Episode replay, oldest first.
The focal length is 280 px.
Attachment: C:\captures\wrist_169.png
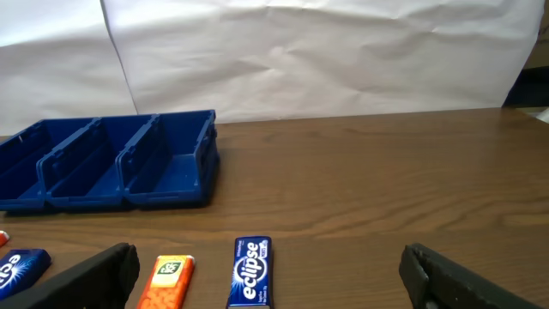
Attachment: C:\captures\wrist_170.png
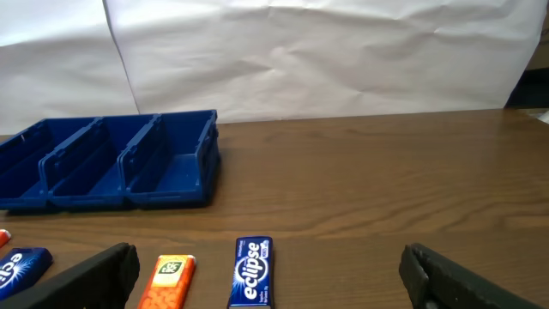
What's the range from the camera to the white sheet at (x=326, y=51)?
21.9 inches.

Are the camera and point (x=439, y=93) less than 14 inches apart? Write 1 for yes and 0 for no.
0

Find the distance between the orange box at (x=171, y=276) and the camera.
10.6 inches.

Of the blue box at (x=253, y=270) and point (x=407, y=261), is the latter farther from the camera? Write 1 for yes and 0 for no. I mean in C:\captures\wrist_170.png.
0

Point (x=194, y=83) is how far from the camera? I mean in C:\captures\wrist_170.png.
22.7 inches.

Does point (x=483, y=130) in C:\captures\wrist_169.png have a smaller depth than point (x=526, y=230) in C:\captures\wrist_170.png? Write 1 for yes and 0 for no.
0

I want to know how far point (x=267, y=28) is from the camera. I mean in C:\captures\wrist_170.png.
20.7 inches.

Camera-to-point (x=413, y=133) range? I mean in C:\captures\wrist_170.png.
21.5 inches.

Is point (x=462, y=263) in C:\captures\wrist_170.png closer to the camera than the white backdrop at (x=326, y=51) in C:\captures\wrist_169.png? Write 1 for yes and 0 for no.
1

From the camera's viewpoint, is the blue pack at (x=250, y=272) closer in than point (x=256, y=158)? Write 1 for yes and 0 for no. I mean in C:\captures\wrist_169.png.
1

